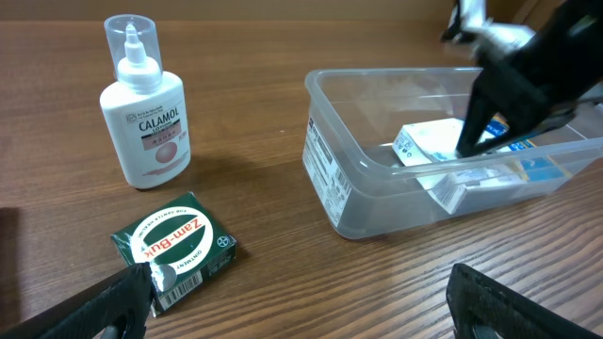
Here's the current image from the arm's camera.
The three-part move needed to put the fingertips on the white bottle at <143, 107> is 11.3 cm to the left, 1.7 cm up and 14.4 cm forward.
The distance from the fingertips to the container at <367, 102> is 25.0 cm.
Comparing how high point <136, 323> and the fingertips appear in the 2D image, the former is lower.
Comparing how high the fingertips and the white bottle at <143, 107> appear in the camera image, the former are lower.
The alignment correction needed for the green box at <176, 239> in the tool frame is 8.9 cm to the left and 6.6 cm down.
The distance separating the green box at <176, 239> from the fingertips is 14.9 cm.
